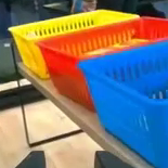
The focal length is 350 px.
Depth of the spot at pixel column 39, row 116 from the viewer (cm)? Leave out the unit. 70.9
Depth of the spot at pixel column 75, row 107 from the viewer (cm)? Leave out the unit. 35.4
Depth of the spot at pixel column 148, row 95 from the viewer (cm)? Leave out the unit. 31.7
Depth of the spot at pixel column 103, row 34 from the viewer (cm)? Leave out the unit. 43.3
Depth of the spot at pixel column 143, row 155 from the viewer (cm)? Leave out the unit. 24.4
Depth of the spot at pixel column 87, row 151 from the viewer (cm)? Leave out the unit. 55.7
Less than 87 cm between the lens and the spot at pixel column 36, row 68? Yes.
